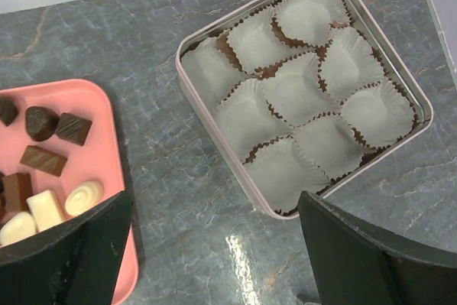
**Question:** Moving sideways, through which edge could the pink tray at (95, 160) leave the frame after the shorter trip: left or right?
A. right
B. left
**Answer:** B. left

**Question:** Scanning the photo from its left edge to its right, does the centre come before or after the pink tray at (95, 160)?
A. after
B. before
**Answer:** A. after

